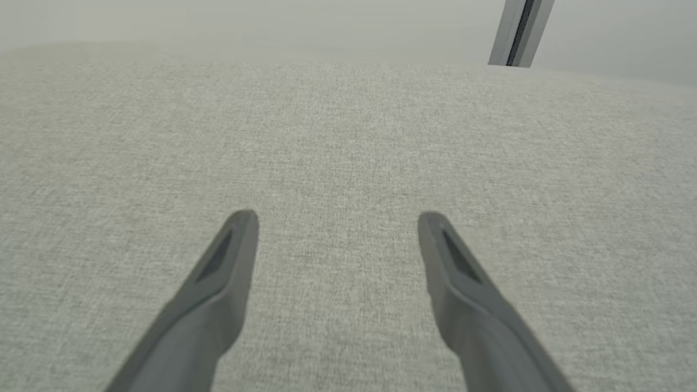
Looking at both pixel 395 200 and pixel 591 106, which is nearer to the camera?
pixel 395 200

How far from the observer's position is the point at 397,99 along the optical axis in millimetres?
296

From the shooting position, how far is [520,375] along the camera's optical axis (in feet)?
0.210

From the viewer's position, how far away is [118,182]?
21.2 cm

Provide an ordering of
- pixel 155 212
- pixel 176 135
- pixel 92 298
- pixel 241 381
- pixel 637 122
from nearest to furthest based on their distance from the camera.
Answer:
pixel 241 381
pixel 92 298
pixel 155 212
pixel 176 135
pixel 637 122

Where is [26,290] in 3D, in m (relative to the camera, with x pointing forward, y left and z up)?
(0.161, 0.125, -0.037)

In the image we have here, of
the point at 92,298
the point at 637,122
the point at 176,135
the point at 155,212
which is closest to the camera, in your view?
the point at 92,298

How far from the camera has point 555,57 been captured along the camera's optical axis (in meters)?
0.662

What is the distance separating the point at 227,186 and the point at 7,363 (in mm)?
109

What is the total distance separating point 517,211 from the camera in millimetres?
204

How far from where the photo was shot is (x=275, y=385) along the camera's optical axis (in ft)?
0.453

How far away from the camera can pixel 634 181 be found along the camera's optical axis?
0.747ft

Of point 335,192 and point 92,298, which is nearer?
point 92,298

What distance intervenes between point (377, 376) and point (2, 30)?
2.820 feet

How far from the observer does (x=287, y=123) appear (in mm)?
263

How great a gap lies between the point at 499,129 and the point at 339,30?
44.8cm

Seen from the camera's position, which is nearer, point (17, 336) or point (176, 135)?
point (17, 336)

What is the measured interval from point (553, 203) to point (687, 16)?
0.624 m

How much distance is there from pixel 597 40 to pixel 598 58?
31 millimetres

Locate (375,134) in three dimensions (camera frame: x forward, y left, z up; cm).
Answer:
(25.6, -1.6, 3.8)

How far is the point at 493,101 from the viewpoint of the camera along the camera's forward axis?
0.301 metres

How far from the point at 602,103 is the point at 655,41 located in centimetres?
45.9

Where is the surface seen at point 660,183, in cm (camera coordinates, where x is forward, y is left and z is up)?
(22.8, -17.1, 0.7)
